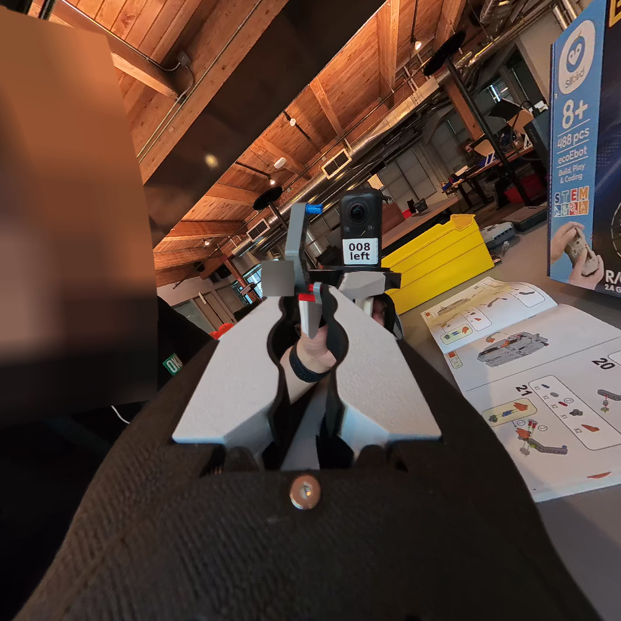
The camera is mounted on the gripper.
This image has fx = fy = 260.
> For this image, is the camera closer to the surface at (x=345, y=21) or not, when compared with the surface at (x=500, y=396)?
No.
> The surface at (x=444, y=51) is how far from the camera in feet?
Depth: 7.9 ft.
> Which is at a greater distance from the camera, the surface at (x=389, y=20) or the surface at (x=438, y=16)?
The surface at (x=438, y=16) lies farther out.
